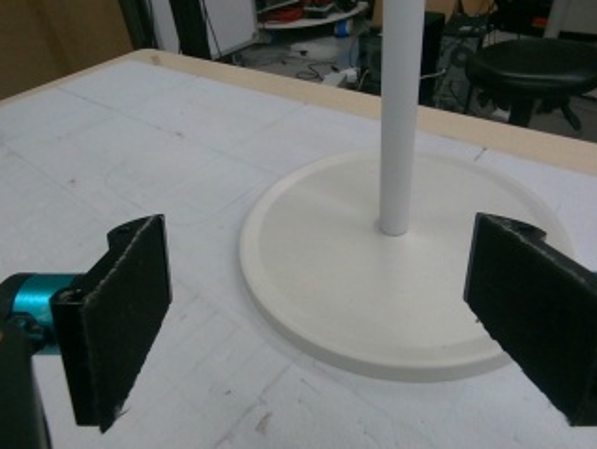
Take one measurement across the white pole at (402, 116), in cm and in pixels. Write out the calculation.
True span ≈ 1.8 cm
Opposite edges: (382, 116), (415, 117)
Span in pixels = √((415 − 382)² + (117 − 116)²) = 33 px
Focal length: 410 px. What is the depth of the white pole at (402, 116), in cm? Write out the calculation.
Distance = focal length × true span / span in pixels = 410 × 1.8 / 33 = 22.4 cm
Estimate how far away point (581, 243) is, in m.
0.255
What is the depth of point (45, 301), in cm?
7.3
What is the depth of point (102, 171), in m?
0.400
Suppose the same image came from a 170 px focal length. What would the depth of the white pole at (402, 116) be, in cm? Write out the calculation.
Distance = focal length × true span / span in pixels = 170 × 1.8 / 33 = 9.3 cm
